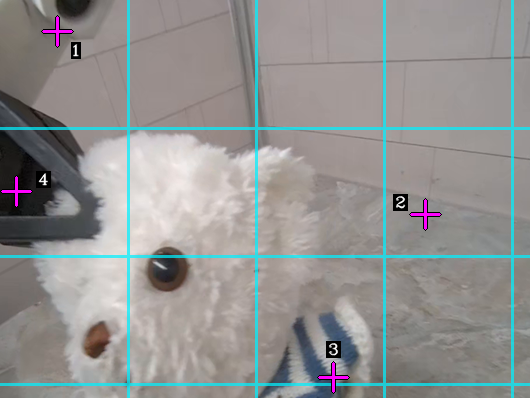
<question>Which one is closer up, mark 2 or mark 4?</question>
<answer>mark 4</answer>
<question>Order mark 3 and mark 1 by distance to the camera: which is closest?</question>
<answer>mark 3</answer>
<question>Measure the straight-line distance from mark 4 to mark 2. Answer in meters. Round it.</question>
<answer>0.61 metres</answer>
